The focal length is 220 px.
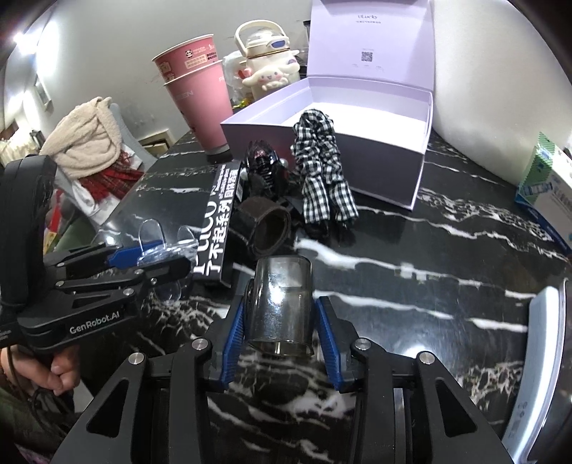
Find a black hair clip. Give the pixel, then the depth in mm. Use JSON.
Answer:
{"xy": [265, 164], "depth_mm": 173}

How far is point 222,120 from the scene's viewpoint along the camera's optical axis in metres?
0.263

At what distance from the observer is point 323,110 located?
0.320 meters

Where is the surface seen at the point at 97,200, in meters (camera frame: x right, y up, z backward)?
(-0.706, 0.165, -0.610)

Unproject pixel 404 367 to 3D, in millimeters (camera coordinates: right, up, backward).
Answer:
(46, -46, -63)

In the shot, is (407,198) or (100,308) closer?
(100,308)

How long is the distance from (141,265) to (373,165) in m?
0.197

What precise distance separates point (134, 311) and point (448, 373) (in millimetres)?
153

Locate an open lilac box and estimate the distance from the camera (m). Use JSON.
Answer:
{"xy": [379, 161], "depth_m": 0.156}

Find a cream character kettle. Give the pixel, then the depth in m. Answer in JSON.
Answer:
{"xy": [268, 71], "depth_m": 0.283}

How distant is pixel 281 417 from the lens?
0.101 metres

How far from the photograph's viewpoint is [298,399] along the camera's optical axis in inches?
4.21

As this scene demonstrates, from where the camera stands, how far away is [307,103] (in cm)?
34.2

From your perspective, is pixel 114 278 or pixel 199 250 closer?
pixel 114 278

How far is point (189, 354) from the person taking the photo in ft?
0.218

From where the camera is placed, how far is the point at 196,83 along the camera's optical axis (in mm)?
203

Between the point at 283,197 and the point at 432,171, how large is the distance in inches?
6.79

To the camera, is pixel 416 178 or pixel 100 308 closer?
pixel 100 308

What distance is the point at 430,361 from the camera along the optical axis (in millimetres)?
57

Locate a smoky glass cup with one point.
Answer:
(281,307)

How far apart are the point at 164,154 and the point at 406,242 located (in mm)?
431
